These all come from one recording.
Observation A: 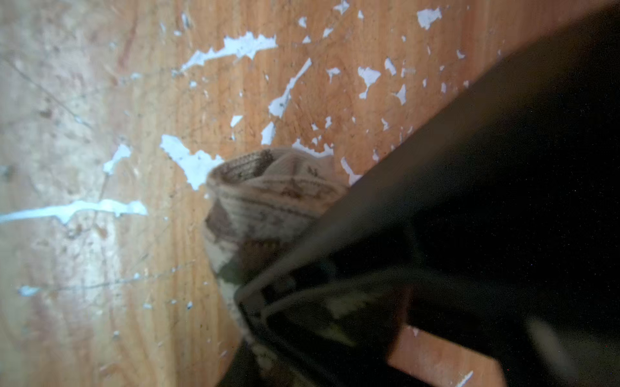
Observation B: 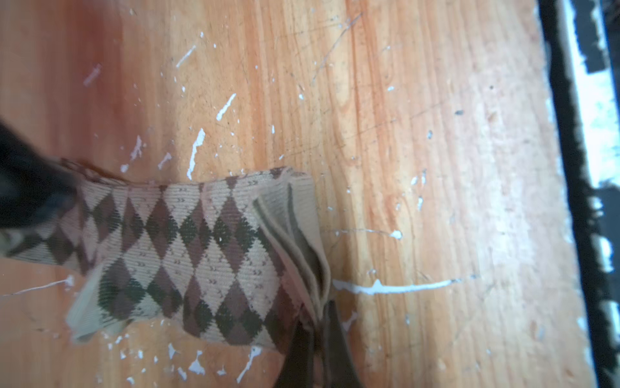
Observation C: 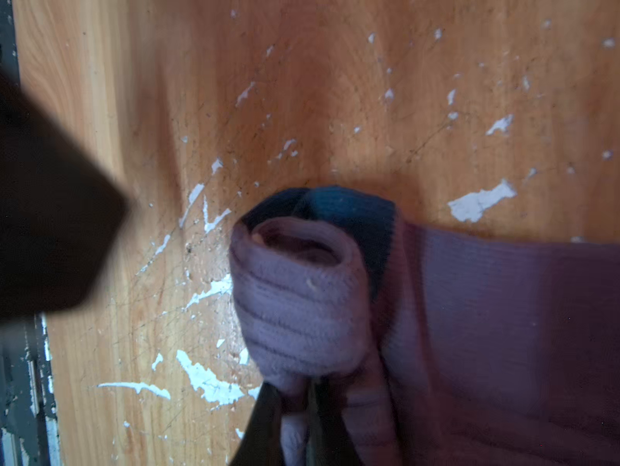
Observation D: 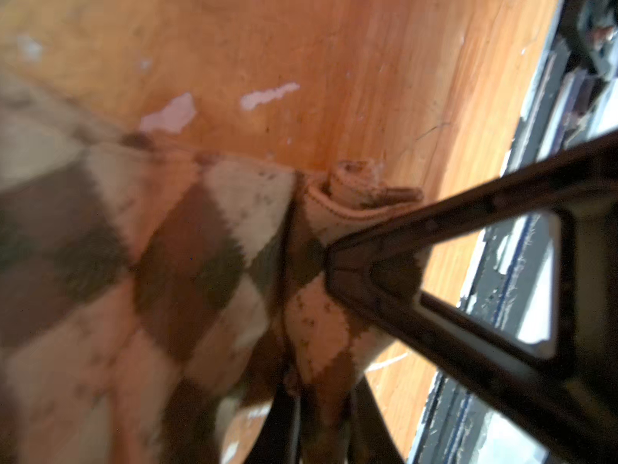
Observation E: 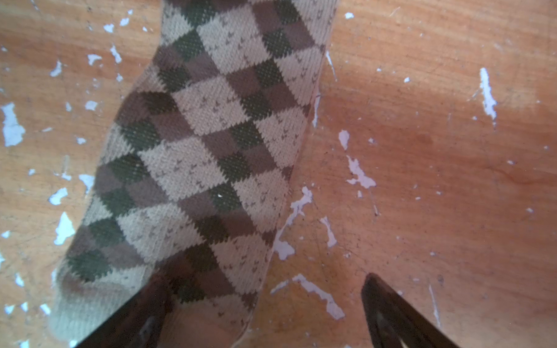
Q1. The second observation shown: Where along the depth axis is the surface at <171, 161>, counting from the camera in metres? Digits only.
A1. 0.150

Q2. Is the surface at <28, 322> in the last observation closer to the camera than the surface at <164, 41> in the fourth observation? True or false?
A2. false

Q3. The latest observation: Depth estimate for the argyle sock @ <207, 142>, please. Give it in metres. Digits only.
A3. 0.099

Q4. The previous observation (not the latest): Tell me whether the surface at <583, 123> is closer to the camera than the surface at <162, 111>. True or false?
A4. false

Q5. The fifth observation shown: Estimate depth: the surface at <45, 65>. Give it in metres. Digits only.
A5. 0.095

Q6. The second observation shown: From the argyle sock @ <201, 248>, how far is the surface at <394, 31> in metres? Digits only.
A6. 0.145

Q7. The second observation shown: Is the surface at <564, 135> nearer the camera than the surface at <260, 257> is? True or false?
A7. true

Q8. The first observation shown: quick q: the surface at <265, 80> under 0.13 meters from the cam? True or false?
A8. true

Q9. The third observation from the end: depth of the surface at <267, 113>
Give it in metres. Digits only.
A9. 0.108

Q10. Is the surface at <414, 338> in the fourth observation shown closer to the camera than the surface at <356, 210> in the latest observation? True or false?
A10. true

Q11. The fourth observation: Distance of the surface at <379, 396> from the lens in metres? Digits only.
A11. 0.146

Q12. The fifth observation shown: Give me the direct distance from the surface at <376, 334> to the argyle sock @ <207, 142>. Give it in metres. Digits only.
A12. 0.107

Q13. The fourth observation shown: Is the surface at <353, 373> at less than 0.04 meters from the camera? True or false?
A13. false

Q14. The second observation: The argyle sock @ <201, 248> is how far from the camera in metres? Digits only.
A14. 0.127

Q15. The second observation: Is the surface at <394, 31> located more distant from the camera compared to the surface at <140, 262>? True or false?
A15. false

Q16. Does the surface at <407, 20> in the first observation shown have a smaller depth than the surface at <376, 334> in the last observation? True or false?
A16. false

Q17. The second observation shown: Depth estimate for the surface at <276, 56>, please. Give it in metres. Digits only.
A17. 0.120

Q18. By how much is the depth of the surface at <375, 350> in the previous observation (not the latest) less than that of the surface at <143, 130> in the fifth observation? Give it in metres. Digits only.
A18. 0.020

